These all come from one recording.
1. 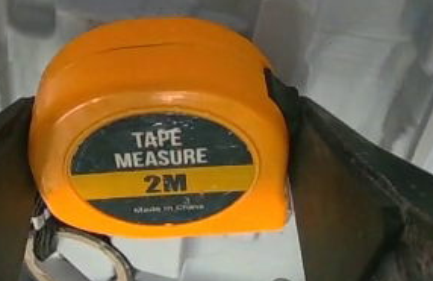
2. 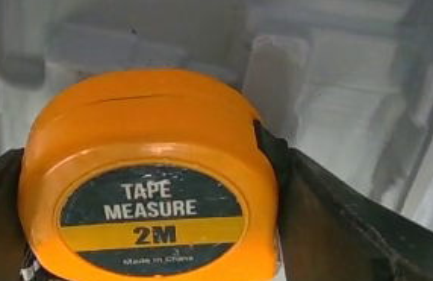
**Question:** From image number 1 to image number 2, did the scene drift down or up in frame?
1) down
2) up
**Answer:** 1) down

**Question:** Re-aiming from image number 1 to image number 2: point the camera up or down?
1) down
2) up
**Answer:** 2) up

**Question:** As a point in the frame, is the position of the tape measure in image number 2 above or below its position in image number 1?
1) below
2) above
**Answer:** 1) below

